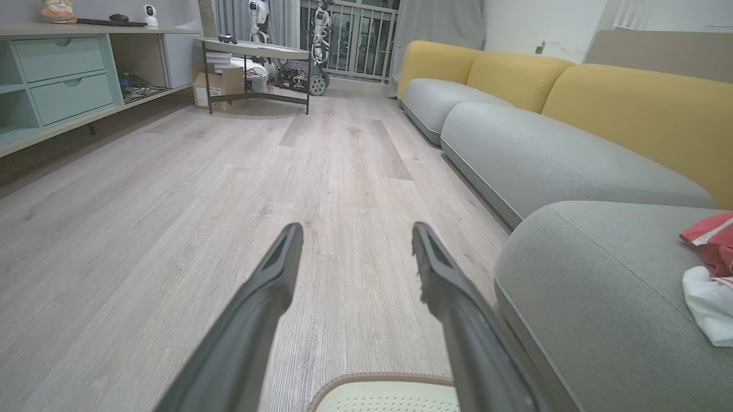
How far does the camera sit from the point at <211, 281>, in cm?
71.7
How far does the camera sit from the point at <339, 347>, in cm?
60.6
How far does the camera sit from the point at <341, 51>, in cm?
361.7
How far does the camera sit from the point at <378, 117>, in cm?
252.0
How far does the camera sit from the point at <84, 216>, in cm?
86.5
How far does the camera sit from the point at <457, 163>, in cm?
154.3
